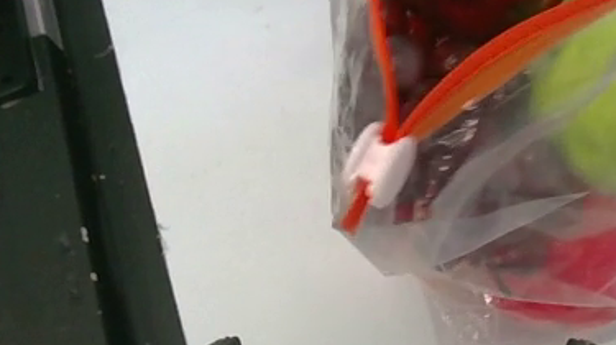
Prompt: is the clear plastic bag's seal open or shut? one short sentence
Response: The seal looks open, with its two orange strips spread apart from the slider.

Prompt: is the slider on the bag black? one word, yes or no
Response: No

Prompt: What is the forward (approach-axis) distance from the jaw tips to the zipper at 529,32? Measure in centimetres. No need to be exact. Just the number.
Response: 5

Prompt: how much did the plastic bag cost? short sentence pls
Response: I can't tell what the bag cost from the photo.

